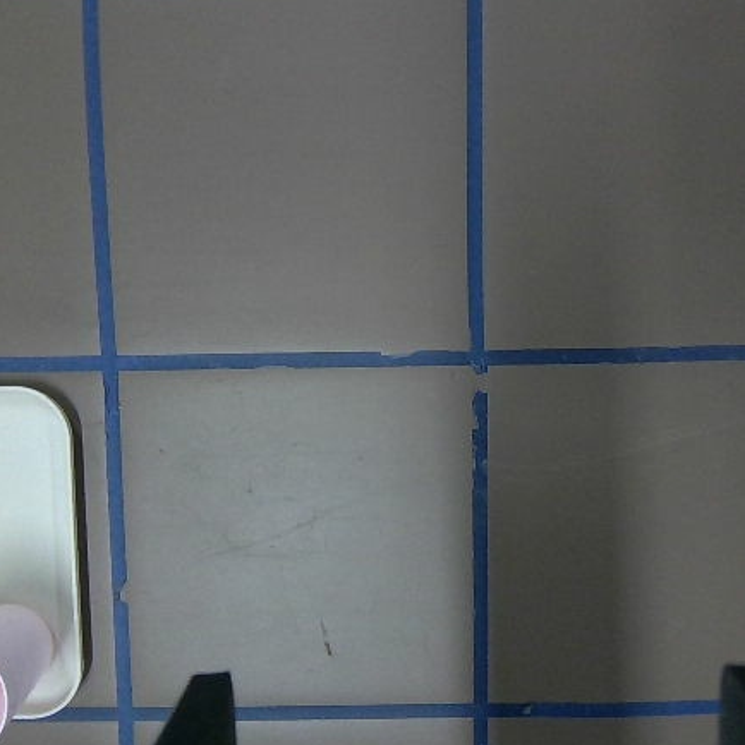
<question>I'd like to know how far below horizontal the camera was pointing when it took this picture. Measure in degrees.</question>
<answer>roughly 85 degrees</answer>
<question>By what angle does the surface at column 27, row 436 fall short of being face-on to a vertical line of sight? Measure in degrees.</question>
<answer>roughly 1 degree</answer>
